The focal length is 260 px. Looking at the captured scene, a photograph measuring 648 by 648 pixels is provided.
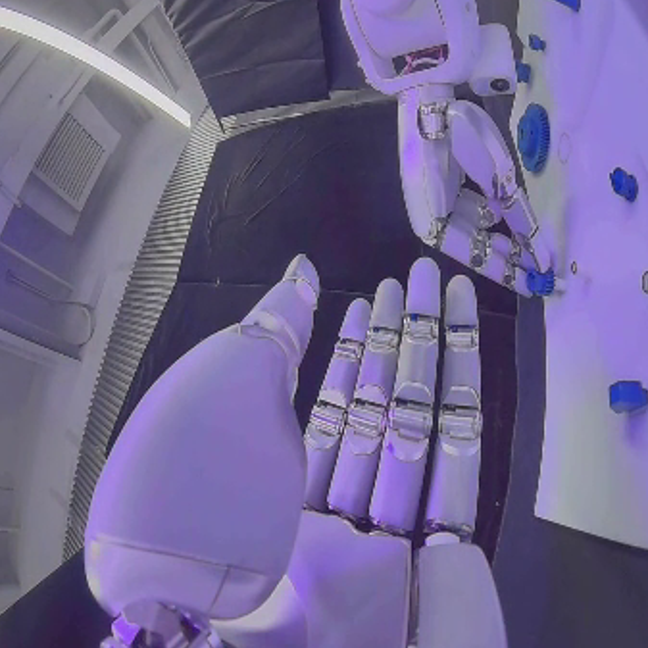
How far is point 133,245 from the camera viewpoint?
1336mm

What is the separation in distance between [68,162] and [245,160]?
153.0 centimetres

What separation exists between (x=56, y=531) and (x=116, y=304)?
1247 millimetres

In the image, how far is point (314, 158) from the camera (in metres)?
1.03

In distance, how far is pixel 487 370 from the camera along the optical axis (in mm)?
642

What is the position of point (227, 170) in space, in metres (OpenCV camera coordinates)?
(-0.472, -0.655, 1.210)

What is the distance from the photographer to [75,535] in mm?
758

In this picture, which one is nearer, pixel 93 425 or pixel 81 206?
pixel 93 425

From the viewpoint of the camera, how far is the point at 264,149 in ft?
3.83

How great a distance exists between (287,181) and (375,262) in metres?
0.50

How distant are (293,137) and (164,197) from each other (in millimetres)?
909

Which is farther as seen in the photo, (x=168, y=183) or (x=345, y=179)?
(x=168, y=183)

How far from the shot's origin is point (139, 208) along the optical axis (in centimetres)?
144.0

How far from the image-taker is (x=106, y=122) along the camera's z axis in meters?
1.46

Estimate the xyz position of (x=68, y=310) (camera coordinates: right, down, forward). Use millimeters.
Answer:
(-1793, -137, 1255)

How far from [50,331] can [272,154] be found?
1.79 metres

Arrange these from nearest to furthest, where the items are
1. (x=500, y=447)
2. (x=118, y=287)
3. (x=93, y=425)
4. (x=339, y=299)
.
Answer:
(x=500, y=447) < (x=339, y=299) < (x=93, y=425) < (x=118, y=287)

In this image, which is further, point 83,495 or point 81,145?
point 81,145

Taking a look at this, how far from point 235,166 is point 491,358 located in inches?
50.13

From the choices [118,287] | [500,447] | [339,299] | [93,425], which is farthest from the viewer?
[118,287]

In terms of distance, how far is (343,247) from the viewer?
0.86m

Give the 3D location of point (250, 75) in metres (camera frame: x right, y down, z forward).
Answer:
(-0.308, -0.996, 1.050)

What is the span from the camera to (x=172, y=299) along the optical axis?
1.04 m
